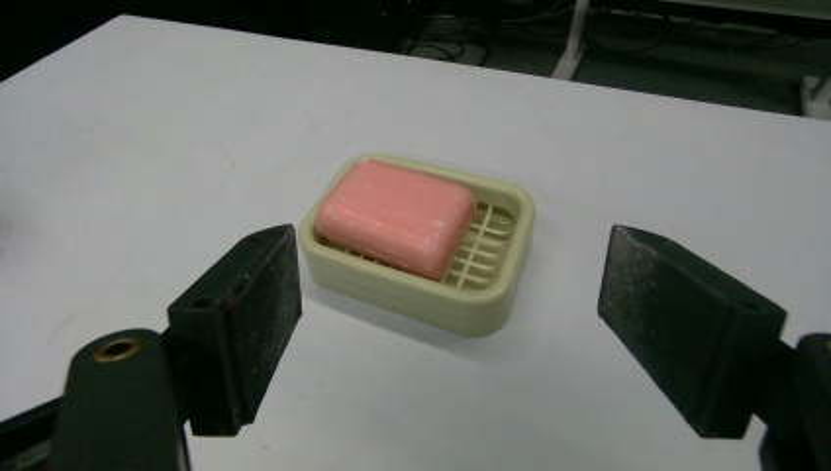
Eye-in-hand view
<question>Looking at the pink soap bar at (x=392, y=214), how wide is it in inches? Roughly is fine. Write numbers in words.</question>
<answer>two inches</answer>
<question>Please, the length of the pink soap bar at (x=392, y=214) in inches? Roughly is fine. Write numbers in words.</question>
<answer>three inches</answer>
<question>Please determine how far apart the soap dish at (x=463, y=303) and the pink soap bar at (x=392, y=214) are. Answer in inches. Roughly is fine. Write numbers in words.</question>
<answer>two inches</answer>
